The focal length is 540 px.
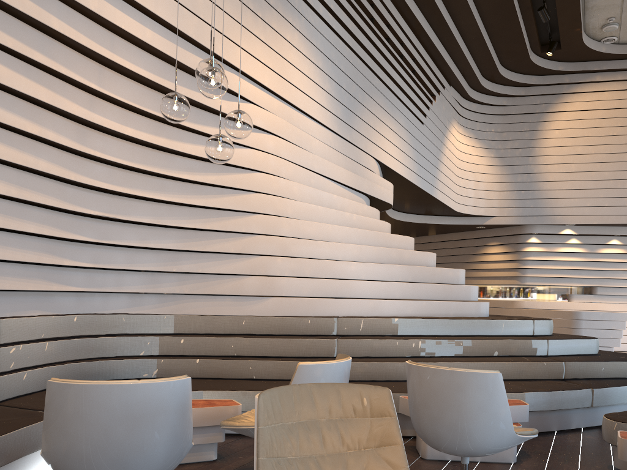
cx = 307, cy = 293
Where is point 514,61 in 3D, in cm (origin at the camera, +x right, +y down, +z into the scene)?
(405, -454, 1056)

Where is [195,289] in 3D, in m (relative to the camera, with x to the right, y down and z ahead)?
(-0.95, -0.04, 4.58)

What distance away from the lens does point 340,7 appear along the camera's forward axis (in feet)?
19.8

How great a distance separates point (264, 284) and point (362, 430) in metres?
2.81

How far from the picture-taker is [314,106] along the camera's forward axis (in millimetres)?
5432

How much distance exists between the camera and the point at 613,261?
38.5 feet

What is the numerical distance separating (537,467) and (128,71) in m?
3.76

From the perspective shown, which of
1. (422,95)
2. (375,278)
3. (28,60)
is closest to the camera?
(28,60)

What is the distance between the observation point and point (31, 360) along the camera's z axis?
3662 mm

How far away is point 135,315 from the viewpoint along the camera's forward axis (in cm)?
444

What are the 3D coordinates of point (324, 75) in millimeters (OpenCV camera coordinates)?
(176, -2263, 5605)

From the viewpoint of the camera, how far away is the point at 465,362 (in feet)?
15.7

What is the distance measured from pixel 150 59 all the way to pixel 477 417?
3.05 metres

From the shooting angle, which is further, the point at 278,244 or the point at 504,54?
the point at 504,54

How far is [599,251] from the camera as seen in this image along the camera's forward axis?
38.3ft

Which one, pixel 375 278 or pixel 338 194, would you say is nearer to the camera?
pixel 375 278

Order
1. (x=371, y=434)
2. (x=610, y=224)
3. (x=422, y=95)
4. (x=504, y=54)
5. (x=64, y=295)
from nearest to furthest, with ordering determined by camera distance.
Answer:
(x=371, y=434) < (x=64, y=295) < (x=422, y=95) < (x=504, y=54) < (x=610, y=224)

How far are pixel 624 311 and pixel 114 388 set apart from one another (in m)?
12.8

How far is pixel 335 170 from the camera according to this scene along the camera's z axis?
5.82 metres

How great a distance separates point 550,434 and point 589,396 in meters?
0.50

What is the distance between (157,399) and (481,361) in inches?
136

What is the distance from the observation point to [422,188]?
8.87 metres

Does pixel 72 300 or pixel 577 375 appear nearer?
pixel 72 300
